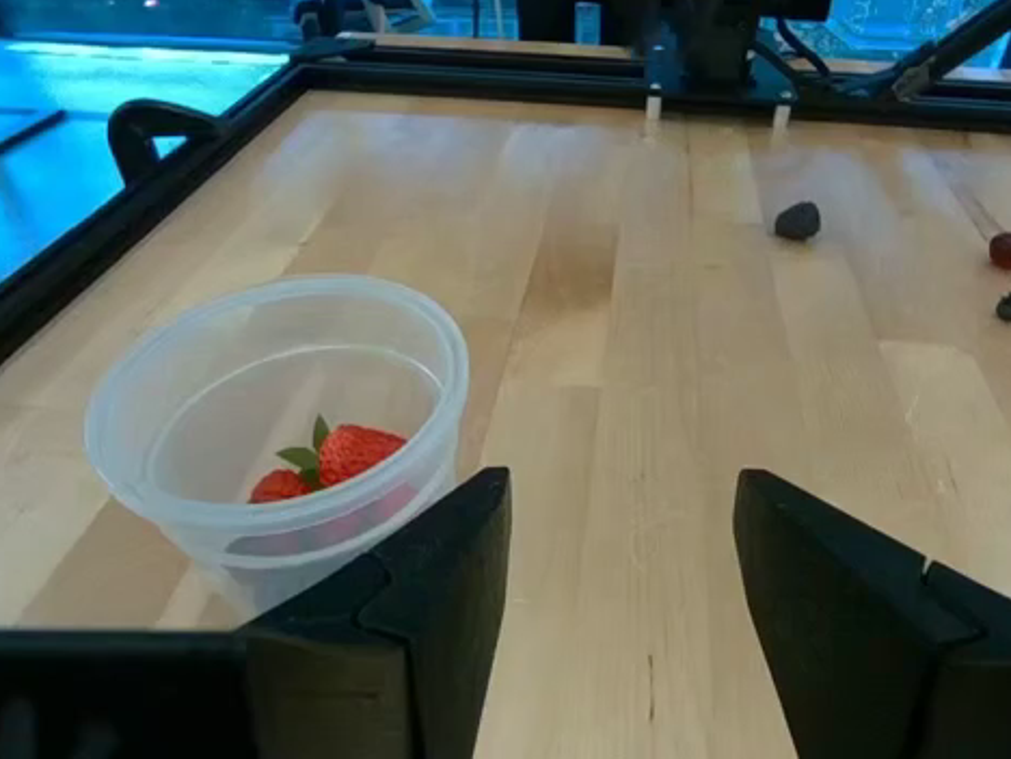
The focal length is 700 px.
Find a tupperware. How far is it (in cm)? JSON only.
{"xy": [277, 424], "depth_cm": 25.5}
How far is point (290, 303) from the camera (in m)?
0.245
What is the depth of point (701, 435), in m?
0.313
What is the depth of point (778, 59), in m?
0.596
